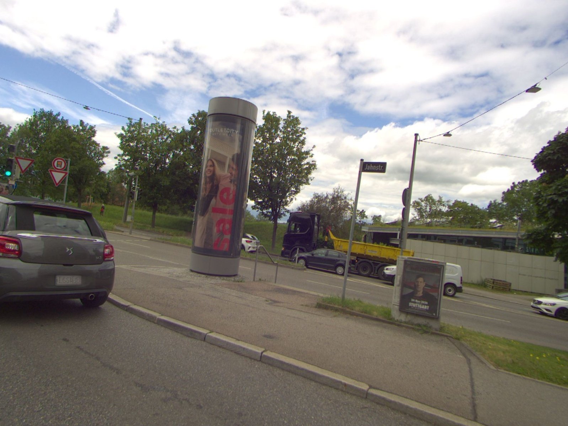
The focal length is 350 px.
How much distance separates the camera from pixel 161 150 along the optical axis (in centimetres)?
3234

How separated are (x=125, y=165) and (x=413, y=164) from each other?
25.3m

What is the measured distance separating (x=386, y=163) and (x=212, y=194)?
15.8 feet

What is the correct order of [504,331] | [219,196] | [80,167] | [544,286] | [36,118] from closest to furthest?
[219,196] < [504,331] < [544,286] < [80,167] < [36,118]

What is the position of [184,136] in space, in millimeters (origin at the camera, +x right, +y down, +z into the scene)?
(-10205, -7560, 35478)

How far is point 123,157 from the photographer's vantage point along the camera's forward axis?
31.8m

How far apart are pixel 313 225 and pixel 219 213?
16.5 metres

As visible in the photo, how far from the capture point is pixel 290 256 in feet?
85.2

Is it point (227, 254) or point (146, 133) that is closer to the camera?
point (227, 254)

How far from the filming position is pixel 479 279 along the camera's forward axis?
31.7 m

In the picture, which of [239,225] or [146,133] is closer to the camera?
[239,225]

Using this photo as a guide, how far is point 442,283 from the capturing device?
605cm

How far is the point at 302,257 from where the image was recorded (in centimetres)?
2299

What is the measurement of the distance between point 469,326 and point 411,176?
1651 cm

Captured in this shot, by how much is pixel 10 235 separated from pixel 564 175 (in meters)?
12.6

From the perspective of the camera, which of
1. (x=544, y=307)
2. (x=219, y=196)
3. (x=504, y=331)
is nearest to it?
(x=219, y=196)

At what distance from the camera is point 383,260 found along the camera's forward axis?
24994 mm

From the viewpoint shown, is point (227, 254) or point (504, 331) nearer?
point (227, 254)

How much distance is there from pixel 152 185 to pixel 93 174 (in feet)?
31.9

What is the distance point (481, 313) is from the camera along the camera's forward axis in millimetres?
16692

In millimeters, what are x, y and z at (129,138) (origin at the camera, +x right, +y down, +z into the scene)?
(-14945, -6912, 33083)

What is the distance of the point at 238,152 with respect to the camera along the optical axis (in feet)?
32.0

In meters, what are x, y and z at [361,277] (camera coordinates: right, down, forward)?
(5.08, 4.09, 23.28)
